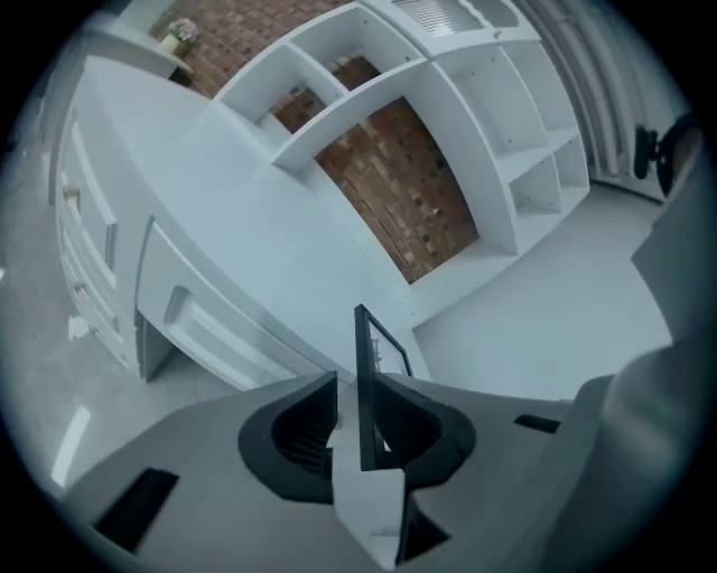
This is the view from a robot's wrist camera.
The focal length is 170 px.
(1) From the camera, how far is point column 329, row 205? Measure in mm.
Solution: about 608mm
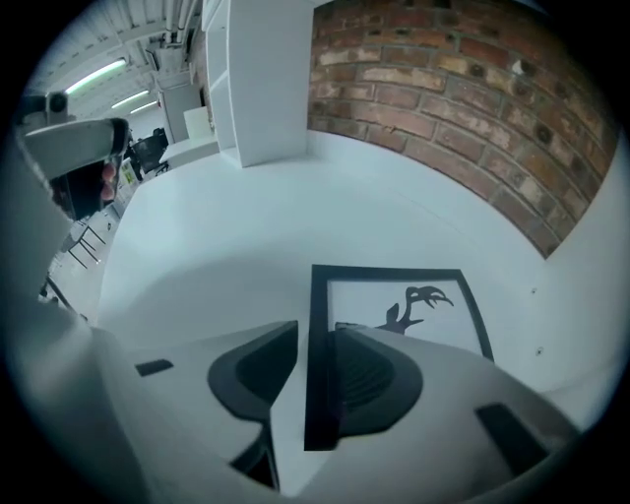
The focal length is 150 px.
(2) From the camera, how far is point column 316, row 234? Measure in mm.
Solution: about 203mm
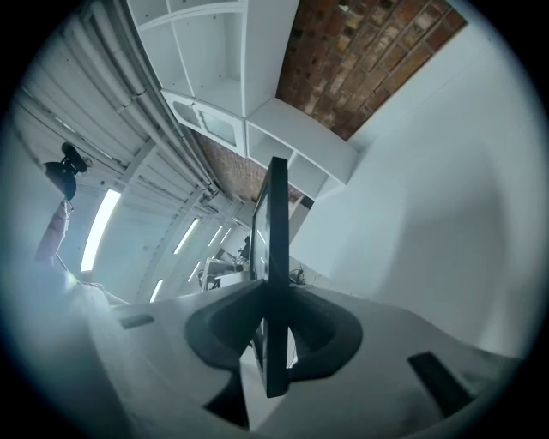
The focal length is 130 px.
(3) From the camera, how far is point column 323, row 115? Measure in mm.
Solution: about 592mm
